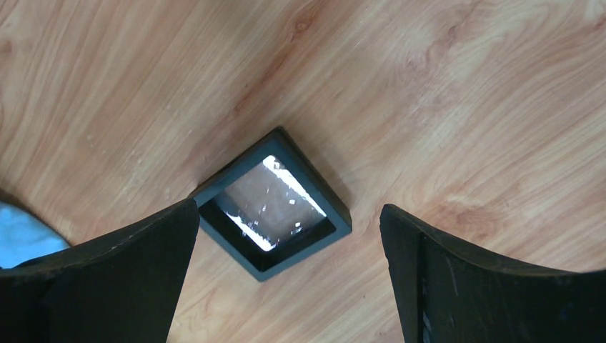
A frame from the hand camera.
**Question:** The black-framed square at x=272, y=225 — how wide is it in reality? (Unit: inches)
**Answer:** 2.8in

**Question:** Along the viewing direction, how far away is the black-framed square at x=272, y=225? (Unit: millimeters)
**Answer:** 184mm

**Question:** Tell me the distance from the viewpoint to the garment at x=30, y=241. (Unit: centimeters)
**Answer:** 20.1cm

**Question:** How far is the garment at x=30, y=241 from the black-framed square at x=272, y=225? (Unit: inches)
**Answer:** 6.4in

